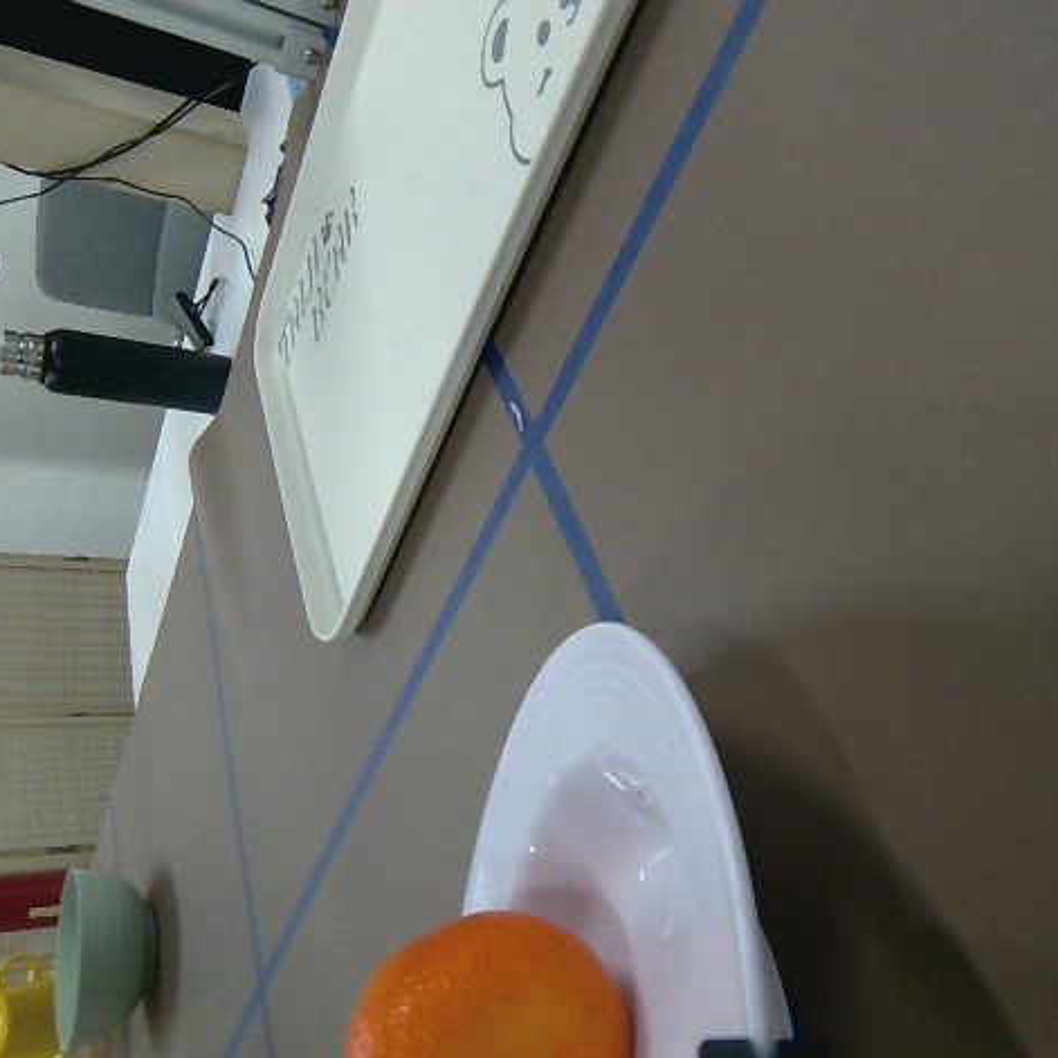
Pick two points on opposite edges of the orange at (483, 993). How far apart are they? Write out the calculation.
Actual size: about 5.9 cm
Opposite edges: (362, 993), (618, 993)
Apparent size = 618 - 362 = 256 px
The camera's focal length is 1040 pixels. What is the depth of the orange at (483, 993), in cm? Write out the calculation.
Distance from the camera = focal length * actual size / apparent size = 1040 * 5.9 / 256 = 24.0 cm
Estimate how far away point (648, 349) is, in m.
0.310
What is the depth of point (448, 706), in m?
0.406
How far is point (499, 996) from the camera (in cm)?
22.9
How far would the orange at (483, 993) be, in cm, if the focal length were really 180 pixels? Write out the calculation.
Distance from the camera = focal length * actual size / apparent size = 180 * 5.9 / 256 = 4.1 cm
